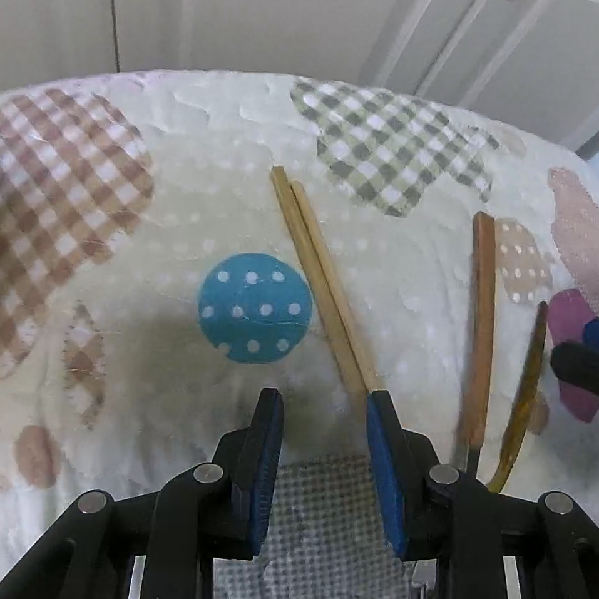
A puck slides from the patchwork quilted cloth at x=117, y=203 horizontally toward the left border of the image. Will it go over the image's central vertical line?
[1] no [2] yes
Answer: [1]
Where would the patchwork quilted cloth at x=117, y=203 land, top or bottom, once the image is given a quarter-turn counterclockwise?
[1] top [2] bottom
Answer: [2]
